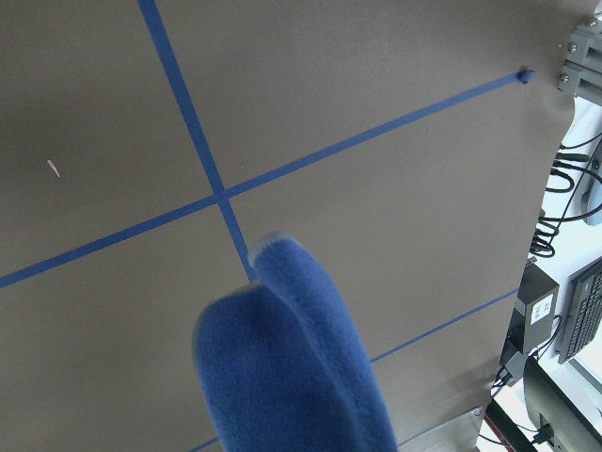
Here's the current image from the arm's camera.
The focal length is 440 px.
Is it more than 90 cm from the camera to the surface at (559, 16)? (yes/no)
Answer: no
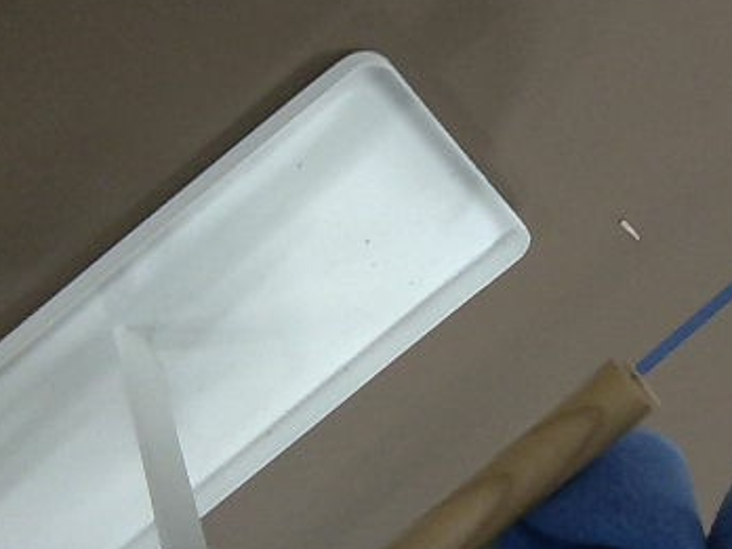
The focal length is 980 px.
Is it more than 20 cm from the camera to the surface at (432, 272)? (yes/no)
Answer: yes
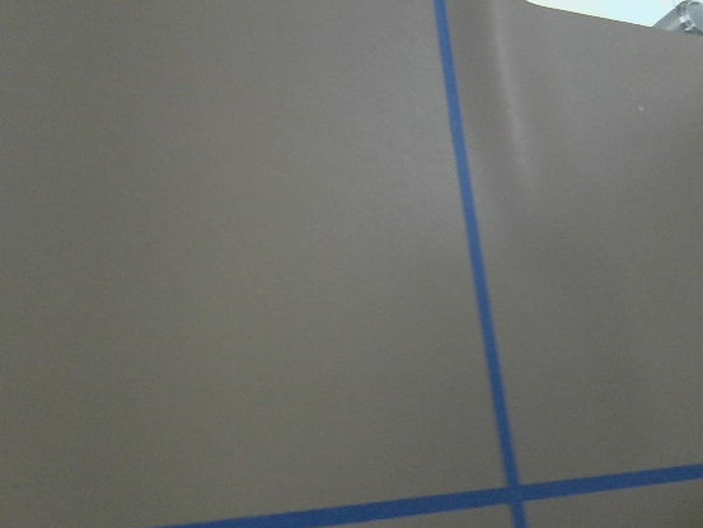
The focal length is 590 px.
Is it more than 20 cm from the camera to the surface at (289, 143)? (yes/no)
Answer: yes
